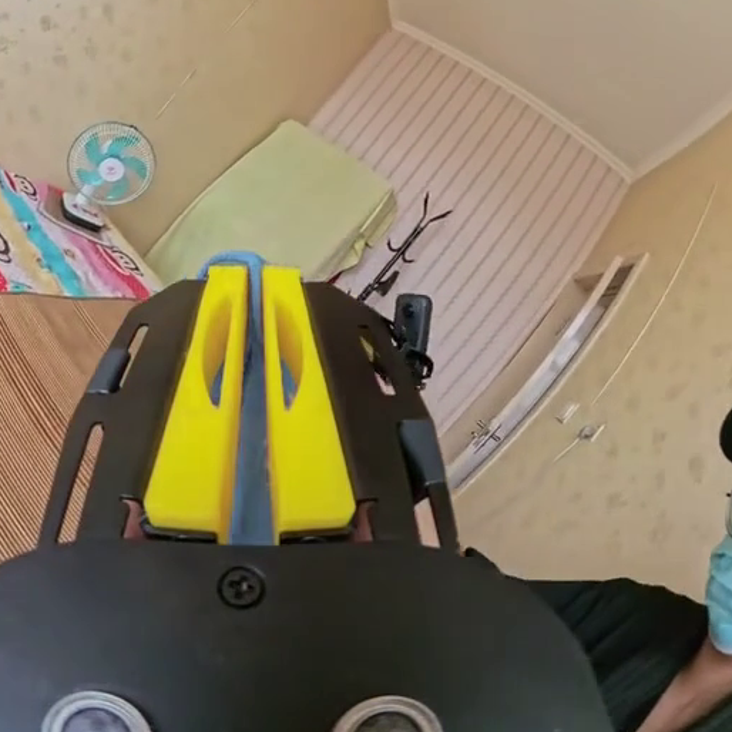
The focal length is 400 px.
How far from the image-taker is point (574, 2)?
1697mm

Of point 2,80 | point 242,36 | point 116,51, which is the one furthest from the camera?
point 242,36

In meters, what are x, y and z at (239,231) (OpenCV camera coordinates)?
(-0.870, -0.937, 2.615)

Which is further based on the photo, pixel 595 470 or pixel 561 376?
pixel 561 376

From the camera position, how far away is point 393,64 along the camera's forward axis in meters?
2.910

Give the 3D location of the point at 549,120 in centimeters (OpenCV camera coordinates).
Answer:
(171.9, -197.5, 295.7)

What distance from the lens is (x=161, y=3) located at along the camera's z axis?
3.866 feet

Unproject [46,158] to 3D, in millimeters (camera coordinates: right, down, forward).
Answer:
(-1496, -945, 1313)

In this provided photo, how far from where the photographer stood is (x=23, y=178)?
49.50 inches

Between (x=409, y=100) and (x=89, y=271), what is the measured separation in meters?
2.957

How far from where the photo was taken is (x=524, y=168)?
3.042 meters

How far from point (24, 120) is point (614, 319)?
121.88 inches

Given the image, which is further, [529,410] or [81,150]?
[529,410]

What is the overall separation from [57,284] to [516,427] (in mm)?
2375

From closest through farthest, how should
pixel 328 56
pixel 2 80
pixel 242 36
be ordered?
1. pixel 2 80
2. pixel 242 36
3. pixel 328 56

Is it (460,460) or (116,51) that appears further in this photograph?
(460,460)

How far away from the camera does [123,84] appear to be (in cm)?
137.4

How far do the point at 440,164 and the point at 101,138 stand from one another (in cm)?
259.5

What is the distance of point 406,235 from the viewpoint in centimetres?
304.1

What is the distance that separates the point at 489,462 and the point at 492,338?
1.230 meters

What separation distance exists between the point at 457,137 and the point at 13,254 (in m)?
3.258

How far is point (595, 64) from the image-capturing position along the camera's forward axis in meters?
2.127

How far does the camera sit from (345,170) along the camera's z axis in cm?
268.2
